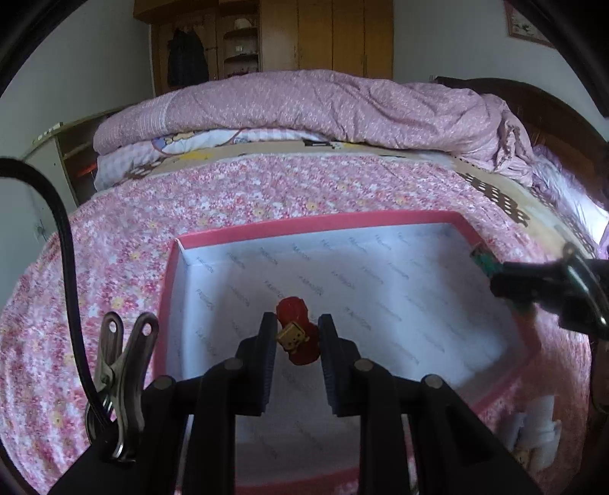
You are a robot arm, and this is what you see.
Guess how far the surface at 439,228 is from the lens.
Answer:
Close to 21.1 cm.
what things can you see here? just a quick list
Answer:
bed, quilt, shallow box, small red object, gripper, metal clip, wooden cabinets
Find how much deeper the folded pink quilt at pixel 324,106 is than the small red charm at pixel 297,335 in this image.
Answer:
Roughly 44.1 cm farther from the camera.
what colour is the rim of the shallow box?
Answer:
the rim of the box is pinkish red.
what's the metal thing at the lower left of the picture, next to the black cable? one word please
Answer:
clip
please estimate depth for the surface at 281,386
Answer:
12.7 cm, roughly.
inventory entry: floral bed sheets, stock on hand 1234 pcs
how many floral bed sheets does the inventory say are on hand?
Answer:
1234 pcs
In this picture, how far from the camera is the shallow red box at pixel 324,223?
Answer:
Roughly 18.2 cm from the viewpoint.
